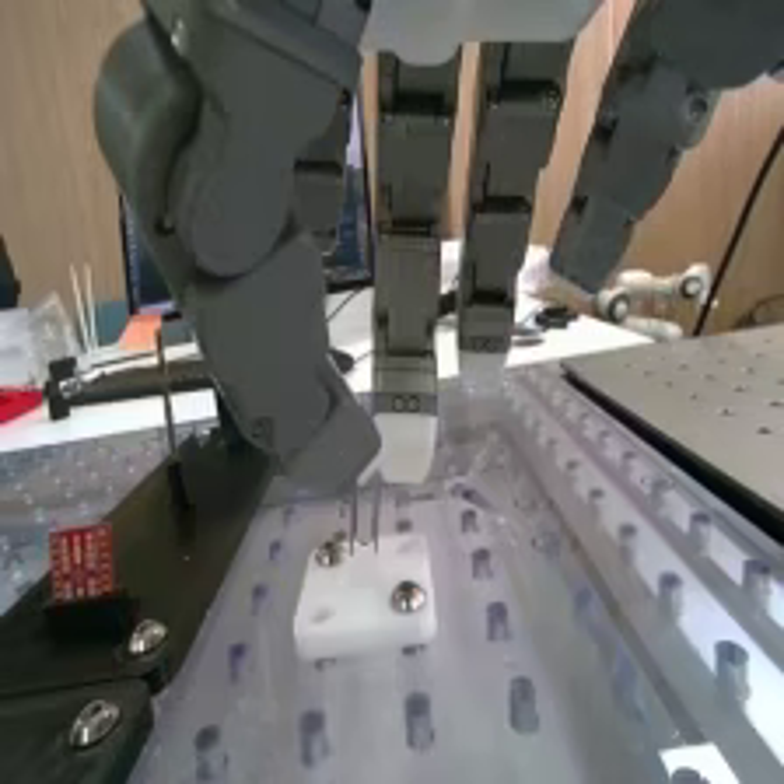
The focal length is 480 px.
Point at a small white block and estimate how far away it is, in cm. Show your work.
Position in the image: (344, 607)
Opposite edges: (297, 606), (432, 587)
Apparent span = √((432 - 297)² + (606 - 587)²) = 136 px
Real span ≈ 3.9 cm
Depth = focal length × real span / apparent span = 480 × 3.9 / 136 = 13.8 cm
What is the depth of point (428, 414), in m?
0.14
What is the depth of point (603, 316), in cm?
236.3
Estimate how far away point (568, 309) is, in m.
0.86
